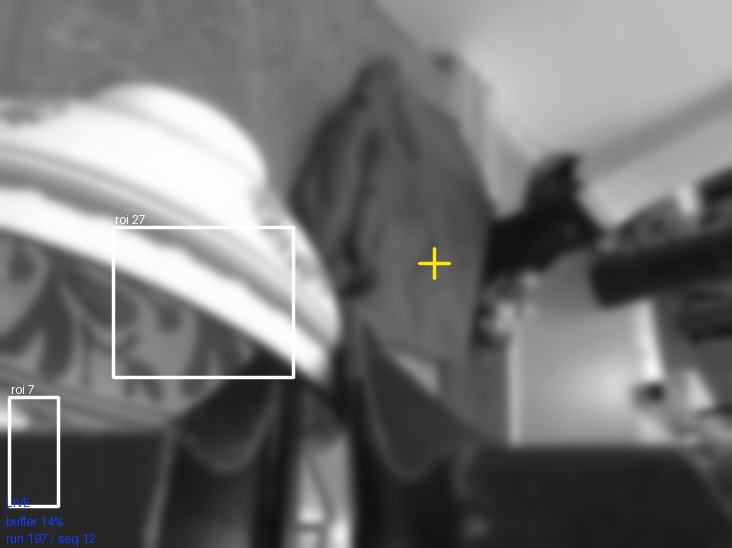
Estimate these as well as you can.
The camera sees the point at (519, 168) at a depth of 875 millimetres.
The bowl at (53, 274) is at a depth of 171 millimetres.
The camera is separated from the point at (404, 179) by 568 millimetres.
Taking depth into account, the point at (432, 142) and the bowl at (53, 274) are 499 millimetres apart.
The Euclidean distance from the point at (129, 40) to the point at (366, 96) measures 240 millimetres.
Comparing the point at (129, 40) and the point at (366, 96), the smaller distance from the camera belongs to the point at (129, 40).
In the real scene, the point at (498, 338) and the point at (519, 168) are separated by 311 millimetres, point to point.
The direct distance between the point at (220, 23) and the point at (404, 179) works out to 207 millimetres.
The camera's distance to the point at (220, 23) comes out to 499 millimetres.
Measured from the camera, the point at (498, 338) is 662 millimetres away.
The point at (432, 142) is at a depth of 627 millimetres.
